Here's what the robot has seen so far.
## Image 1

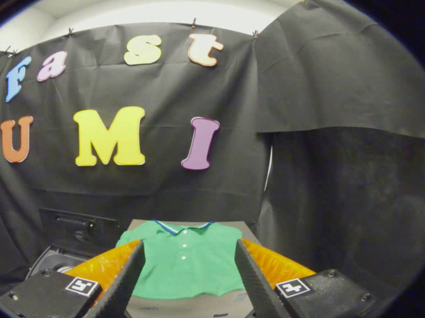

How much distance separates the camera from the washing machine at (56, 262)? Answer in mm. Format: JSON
{"value_mm": 396}
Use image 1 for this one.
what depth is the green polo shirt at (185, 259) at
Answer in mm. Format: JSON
{"value_mm": 331}
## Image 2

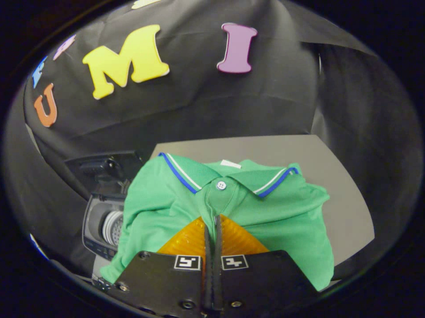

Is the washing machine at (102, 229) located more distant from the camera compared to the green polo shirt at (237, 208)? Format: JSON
{"value": true}
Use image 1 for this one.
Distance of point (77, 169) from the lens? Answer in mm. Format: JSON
{"value_mm": 717}
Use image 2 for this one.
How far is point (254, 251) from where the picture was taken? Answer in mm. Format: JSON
{"value_mm": 77}
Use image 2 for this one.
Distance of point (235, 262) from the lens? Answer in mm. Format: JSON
{"value_mm": 60}
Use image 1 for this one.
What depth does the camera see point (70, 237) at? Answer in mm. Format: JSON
{"value_mm": 456}
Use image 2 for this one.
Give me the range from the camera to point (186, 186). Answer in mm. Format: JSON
{"value_mm": 168}
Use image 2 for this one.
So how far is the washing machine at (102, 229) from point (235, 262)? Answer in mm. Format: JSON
{"value_mm": 619}
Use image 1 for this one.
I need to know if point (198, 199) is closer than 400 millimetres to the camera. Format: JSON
{"value": false}
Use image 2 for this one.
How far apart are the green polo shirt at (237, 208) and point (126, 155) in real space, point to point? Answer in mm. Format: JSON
{"value_mm": 300}
